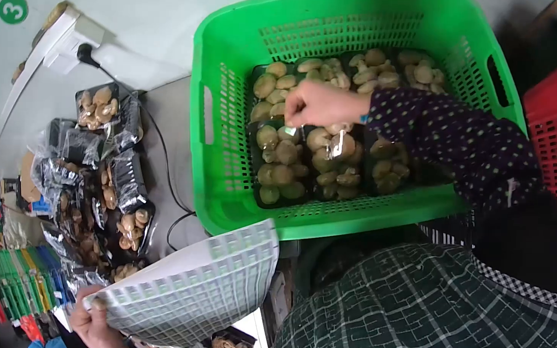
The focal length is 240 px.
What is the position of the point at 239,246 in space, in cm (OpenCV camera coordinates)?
(-4.8, 8.9, 27.1)

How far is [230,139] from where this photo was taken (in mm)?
468

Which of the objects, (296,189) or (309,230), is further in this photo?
(296,189)

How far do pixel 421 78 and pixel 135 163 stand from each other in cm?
81.7

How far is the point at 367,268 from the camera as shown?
0.840 feet

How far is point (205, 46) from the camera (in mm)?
373

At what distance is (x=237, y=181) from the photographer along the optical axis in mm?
480

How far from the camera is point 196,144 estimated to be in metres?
0.360

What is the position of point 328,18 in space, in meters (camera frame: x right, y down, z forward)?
(0.102, -0.326, 0.404)

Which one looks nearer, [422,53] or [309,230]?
[309,230]

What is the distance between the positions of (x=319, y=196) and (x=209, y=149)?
28.1 cm

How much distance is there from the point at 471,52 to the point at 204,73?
0.558 meters

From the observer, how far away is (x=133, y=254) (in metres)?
0.646

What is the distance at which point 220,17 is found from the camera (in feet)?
1.184

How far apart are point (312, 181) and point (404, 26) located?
1.439 feet

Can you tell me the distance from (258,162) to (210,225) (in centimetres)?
19.7

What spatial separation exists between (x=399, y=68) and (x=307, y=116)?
0.363 metres

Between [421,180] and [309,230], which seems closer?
[309,230]

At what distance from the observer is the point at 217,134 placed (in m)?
0.415

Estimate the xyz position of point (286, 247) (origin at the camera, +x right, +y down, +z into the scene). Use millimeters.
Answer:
(28, 277, 855)

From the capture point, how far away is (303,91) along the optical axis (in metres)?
0.315
